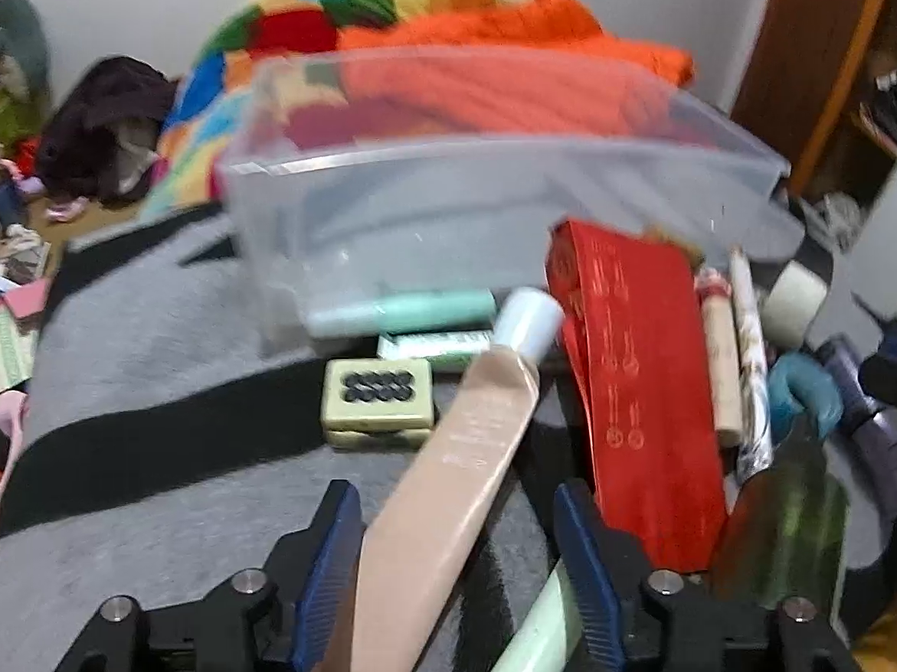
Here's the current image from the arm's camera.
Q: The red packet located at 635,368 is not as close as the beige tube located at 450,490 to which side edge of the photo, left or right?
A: Left.
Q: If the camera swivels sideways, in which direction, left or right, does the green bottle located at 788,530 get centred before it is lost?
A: Right.
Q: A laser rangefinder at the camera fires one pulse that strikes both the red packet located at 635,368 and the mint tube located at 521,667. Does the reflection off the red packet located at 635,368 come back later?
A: Yes.
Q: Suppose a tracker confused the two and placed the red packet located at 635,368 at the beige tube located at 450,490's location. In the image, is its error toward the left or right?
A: Left.
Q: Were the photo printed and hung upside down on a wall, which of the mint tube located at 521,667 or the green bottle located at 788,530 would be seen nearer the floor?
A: The green bottle.
